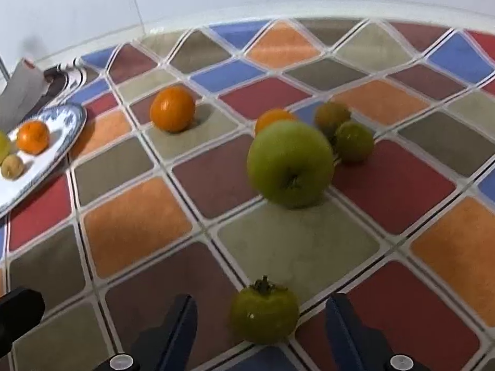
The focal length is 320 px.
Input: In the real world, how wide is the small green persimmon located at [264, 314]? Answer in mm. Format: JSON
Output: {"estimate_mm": 29}
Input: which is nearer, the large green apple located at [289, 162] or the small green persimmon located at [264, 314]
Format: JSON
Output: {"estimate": "small green persimmon"}
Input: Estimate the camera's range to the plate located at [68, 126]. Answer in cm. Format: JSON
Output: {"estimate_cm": 30.5}
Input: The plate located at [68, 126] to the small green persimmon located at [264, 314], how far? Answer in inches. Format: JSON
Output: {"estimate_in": 12.3}
